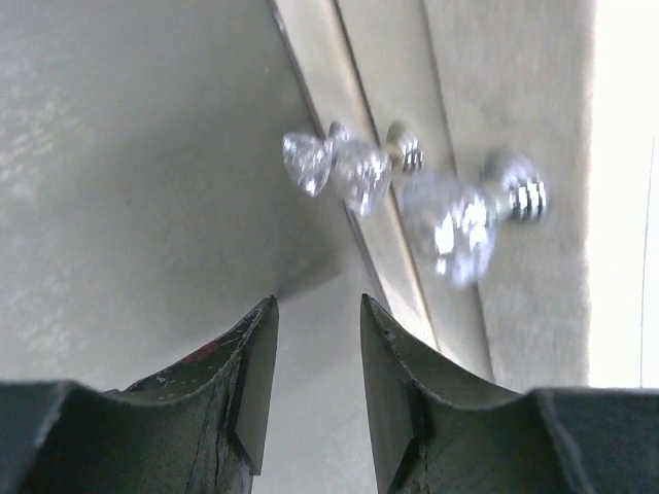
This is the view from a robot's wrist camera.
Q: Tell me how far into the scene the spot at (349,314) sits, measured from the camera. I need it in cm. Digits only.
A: 17.5
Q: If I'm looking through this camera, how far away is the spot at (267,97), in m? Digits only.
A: 0.128
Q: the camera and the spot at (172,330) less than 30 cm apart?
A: yes
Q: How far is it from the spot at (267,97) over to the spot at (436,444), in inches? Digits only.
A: 4.3
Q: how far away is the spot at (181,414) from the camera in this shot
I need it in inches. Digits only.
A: 1.9
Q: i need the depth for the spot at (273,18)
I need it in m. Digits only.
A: 0.120
